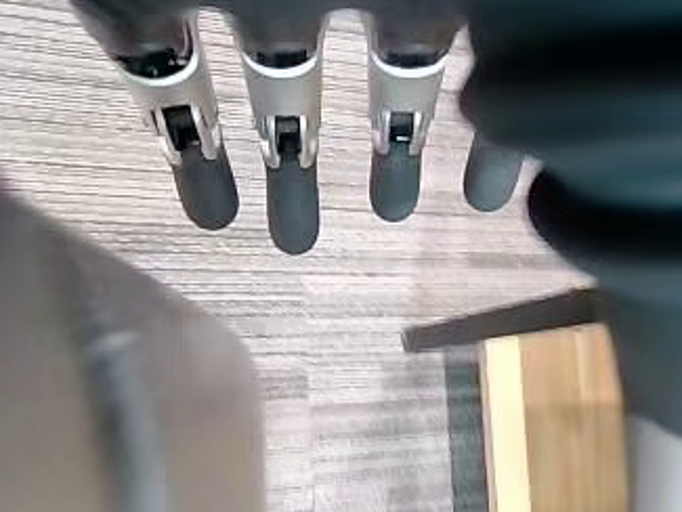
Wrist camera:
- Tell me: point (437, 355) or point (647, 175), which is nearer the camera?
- Point (647, 175).
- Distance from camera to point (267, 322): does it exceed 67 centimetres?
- No.
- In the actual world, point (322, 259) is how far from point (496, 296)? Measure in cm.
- Approx. 18.1 centimetres.
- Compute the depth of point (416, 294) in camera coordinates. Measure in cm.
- Approx. 58.2 centimetres.
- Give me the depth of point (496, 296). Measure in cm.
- Approx. 61.4 centimetres.
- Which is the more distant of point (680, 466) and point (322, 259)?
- Point (322, 259).
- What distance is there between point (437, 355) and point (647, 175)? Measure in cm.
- Approx. 53.8 centimetres.
